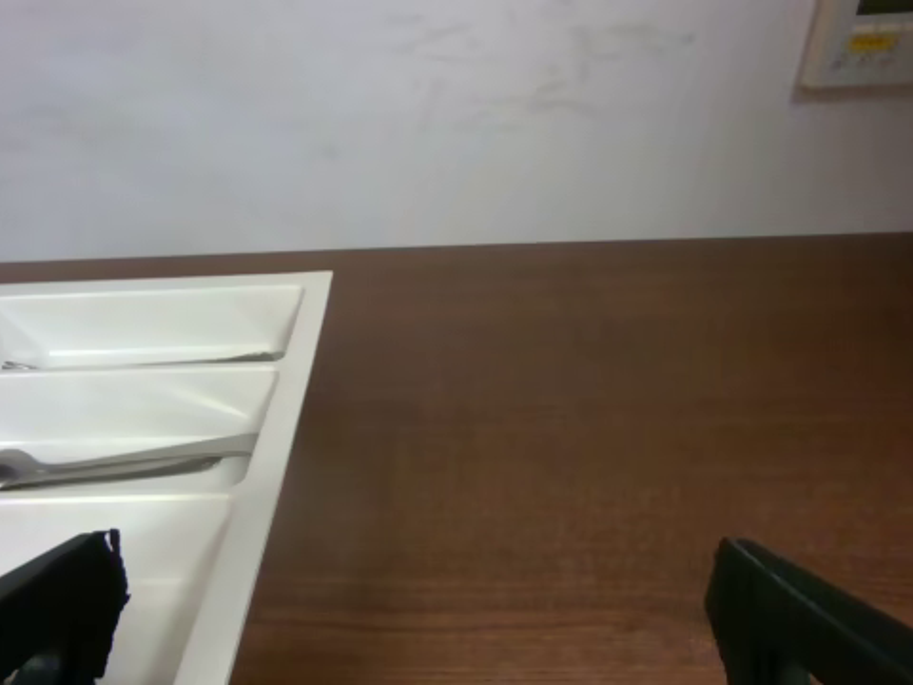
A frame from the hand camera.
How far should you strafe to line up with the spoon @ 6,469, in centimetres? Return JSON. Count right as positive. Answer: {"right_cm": -23.9}
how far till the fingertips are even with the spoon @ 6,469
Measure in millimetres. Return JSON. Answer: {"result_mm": 223}
